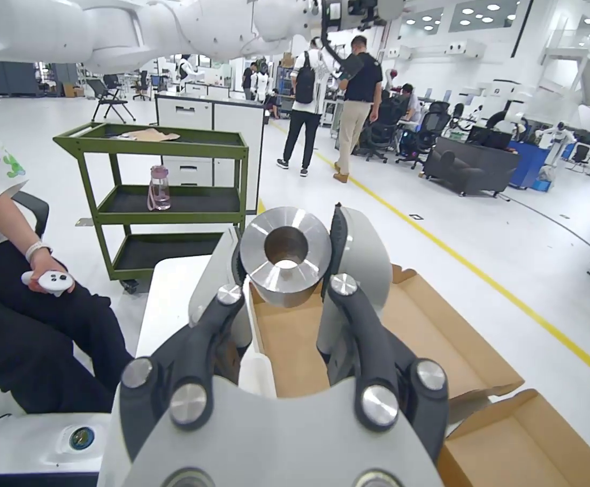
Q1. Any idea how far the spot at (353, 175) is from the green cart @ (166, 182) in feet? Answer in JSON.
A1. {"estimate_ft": 7.7}

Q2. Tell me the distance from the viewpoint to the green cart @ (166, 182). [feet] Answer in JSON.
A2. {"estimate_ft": 4.0}

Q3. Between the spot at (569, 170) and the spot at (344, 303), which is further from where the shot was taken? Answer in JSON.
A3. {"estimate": "spot at (569, 170)"}

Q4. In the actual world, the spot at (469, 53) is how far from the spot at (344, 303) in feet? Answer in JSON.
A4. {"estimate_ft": 20.3}

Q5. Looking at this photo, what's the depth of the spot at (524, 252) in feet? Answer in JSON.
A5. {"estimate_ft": 6.3}

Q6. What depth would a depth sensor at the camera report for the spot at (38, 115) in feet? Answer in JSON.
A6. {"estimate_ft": 12.1}

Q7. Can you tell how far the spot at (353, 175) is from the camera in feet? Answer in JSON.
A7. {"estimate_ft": 10.0}

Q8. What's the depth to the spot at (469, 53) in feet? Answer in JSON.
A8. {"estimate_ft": 13.6}

